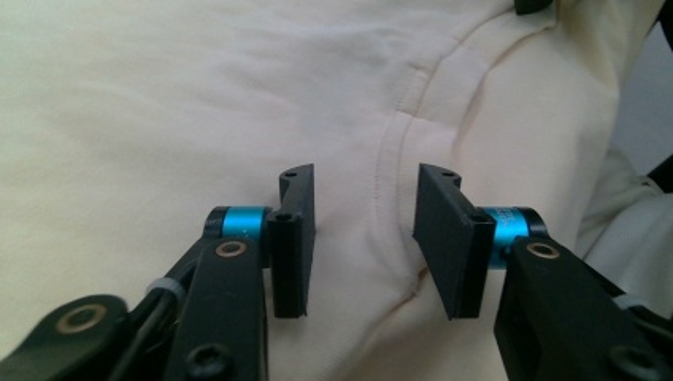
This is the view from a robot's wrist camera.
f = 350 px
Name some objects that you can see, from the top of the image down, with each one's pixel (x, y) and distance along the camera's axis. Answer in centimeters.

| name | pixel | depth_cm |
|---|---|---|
| cream fabric garment | [124, 124] | 12.6 |
| black plastic part | [291, 229] | 8.5 |
| cream fabric garment | [626, 232] | 23.4 |
| black plastic part | [454, 237] | 9.0 |
| black plastic part | [554, 321] | 6.0 |
| black plastic part | [219, 334] | 5.7 |
| black plastic part | [83, 338] | 5.8 |

